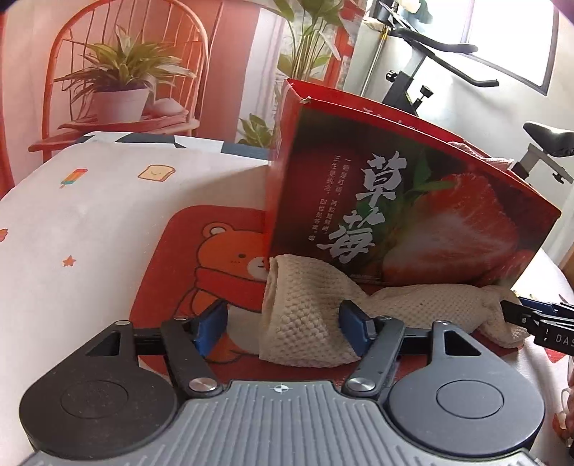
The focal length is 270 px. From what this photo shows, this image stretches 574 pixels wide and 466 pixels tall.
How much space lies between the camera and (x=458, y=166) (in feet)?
0.49

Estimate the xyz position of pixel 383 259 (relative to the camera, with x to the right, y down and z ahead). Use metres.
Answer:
(0.078, 0.013, 0.198)

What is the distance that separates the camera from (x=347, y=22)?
0.64 metres

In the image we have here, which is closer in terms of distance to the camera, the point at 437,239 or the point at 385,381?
the point at 385,381

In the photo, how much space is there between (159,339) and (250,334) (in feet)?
0.26

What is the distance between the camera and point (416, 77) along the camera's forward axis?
1033mm

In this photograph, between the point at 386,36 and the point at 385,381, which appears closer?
the point at 385,381

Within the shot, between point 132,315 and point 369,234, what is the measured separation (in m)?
0.17

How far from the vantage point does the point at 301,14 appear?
56.2 centimetres

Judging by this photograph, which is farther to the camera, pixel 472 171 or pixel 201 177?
pixel 201 177

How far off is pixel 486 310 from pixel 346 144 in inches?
7.48

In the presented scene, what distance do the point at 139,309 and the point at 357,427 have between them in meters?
0.15

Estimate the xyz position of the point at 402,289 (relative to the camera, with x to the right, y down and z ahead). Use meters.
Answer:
(0.092, 0.036, 0.190)

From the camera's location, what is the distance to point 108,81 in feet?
1.43

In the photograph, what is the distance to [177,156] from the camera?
34.7 centimetres

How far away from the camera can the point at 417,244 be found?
0.19 metres

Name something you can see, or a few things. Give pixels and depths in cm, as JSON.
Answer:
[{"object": "red bear mat", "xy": [215, 258], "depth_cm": 20.7}, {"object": "cream waffle-knit towel", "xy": [312, 308], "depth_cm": 14.3}, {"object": "white patterned cloth", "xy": [72, 229], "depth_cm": 19.0}, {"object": "red strawberry-print box", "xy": [413, 215], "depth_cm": 17.3}, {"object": "potted plant", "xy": [122, 93], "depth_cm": 47.6}]

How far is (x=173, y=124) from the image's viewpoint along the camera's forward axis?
61.2cm
